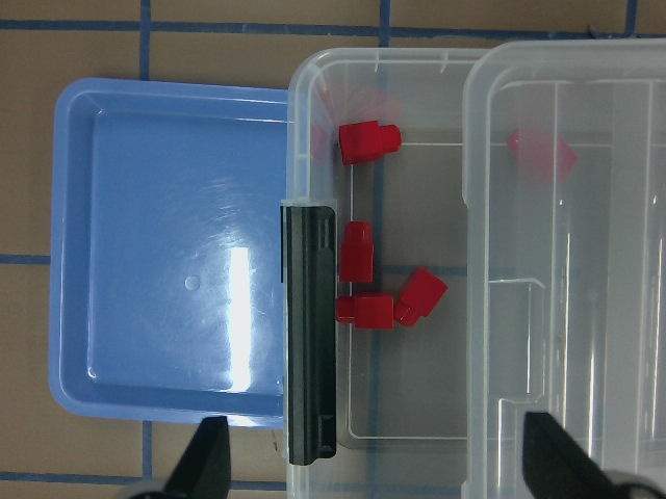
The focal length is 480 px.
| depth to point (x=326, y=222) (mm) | 313 |
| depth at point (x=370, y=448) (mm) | 496 |
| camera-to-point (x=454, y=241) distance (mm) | 481 |
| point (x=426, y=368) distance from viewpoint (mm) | 489 |
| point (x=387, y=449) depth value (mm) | 496 |
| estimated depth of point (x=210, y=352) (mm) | 492 |
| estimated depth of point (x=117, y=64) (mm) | 475 |
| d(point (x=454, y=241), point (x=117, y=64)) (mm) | 376 |
